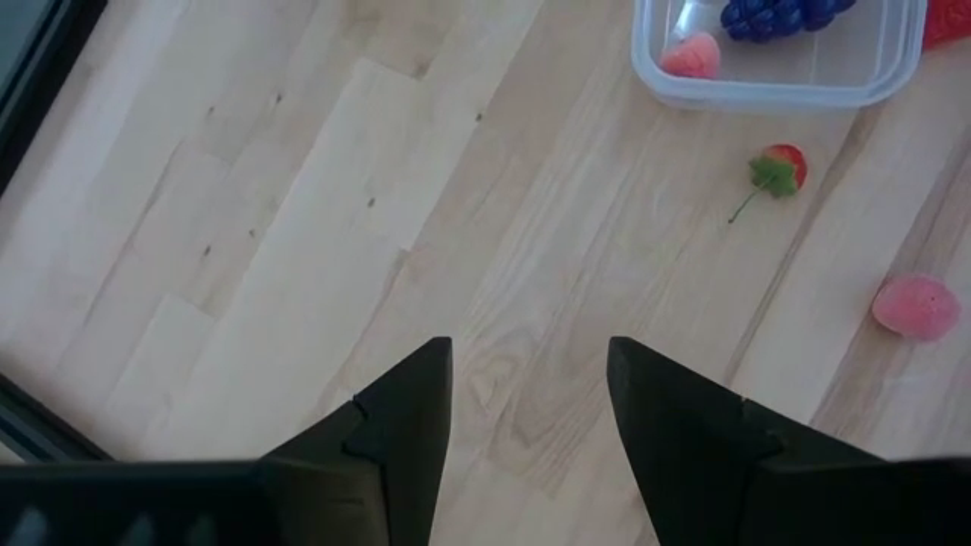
(1) Sideways move to line up with the small pink round fruit at pixel (915, 304), please. I need it in inches. Just the number. Positive means right.
Solution: +7.5
(2) how far ahead along the gripper direction is the small pink round fruit at pixel (915, 304)
I need it in inches. Just the number.
Solution: 4.5
